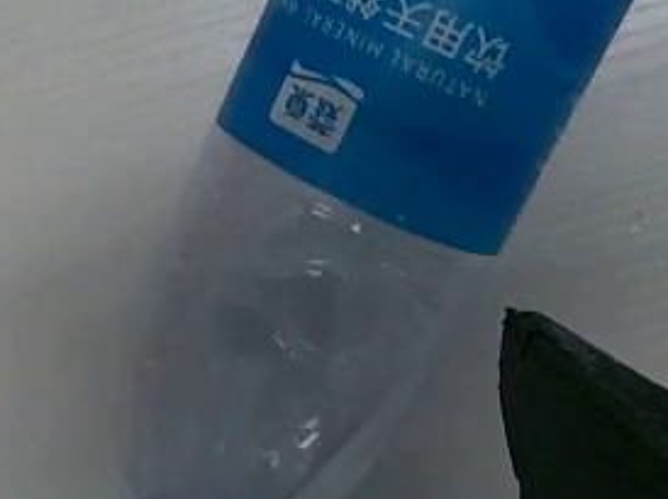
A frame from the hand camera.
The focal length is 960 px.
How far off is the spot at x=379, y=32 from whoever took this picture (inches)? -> about 6.4 inches
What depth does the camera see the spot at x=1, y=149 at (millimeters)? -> about 236 millimeters
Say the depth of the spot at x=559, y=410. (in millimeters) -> about 120 millimeters
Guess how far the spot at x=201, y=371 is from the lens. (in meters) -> about 0.188 meters
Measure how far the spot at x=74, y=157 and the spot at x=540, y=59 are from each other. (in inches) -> about 4.8 inches
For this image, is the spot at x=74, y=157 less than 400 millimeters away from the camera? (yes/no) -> yes
